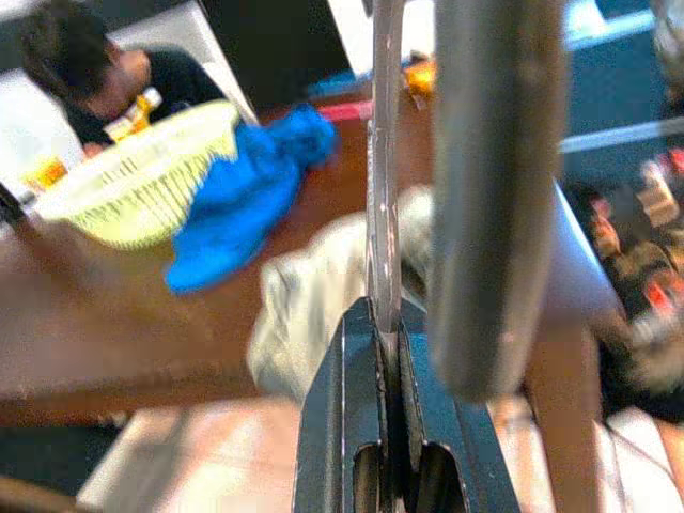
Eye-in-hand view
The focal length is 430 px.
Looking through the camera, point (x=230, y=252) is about 41.1cm away.
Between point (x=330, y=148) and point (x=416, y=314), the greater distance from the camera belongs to point (x=330, y=148).
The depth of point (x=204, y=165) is 50.5cm.
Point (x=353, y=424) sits 6.8cm from the camera.
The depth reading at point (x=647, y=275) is 38.8cm.
